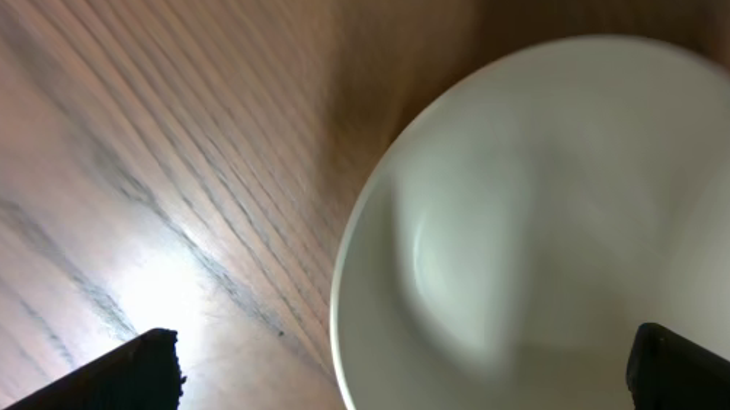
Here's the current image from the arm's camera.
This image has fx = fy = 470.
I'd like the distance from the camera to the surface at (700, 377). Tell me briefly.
The surface at (700, 377) sits about 7 cm away.
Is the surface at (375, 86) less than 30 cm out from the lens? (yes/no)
yes
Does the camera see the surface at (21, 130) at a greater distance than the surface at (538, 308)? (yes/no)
no
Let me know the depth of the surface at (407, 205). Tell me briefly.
The surface at (407, 205) sits about 20 cm away.
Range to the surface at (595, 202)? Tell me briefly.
I'd estimate 21 cm.
